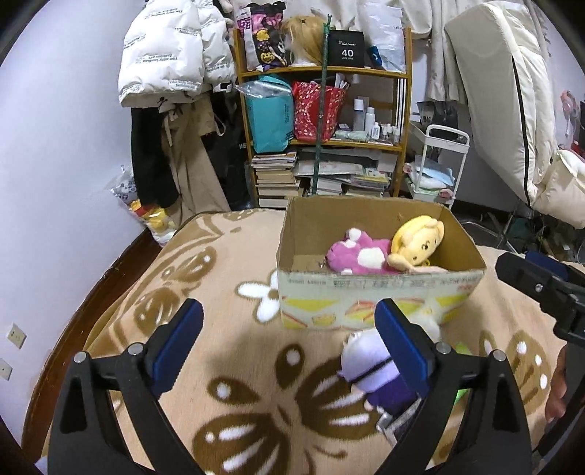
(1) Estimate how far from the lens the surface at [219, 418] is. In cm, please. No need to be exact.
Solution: 18cm.
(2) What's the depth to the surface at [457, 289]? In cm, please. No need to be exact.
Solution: 20cm.
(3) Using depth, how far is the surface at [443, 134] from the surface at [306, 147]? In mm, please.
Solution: 588mm.
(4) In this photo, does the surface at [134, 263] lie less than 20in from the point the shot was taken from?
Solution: No.
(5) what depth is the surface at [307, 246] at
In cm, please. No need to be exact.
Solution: 36cm.
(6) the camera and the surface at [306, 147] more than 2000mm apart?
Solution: No.
